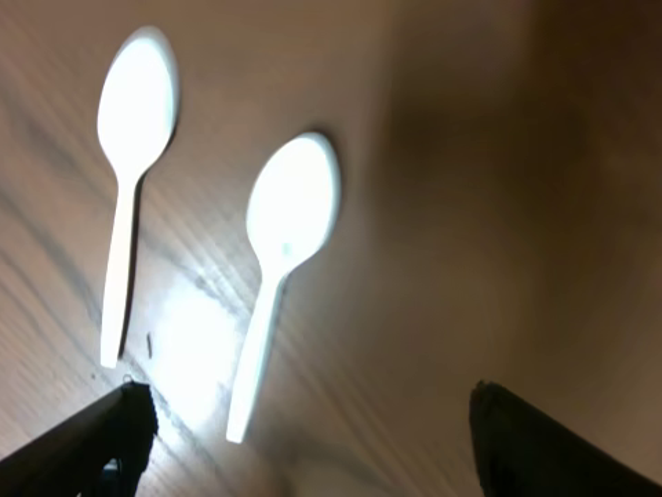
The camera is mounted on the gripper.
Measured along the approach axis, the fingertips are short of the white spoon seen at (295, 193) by 13 cm.
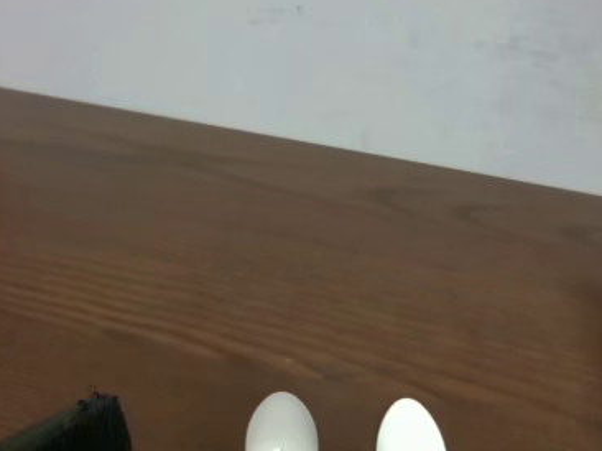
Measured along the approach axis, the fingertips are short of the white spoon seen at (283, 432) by 14 cm.
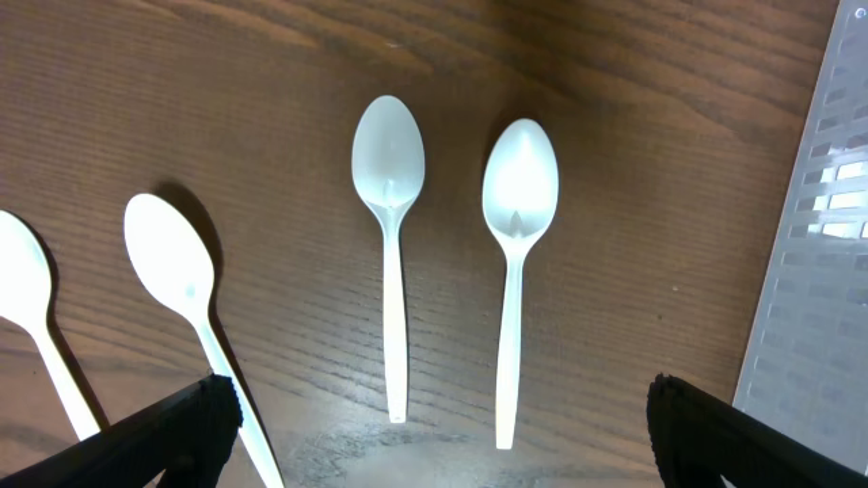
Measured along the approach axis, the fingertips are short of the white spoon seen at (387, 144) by 15 cm.
